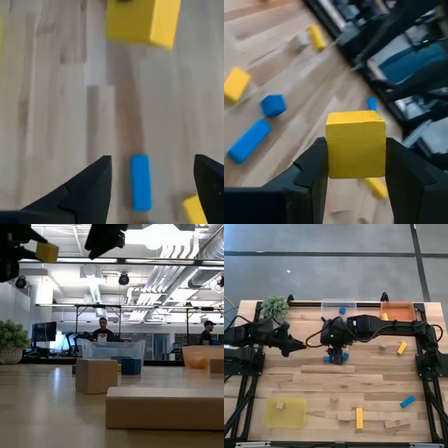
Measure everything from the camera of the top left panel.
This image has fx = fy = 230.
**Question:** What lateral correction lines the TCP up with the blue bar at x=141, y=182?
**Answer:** left by 2 mm

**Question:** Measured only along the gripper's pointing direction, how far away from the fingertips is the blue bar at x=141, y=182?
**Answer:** 174 mm

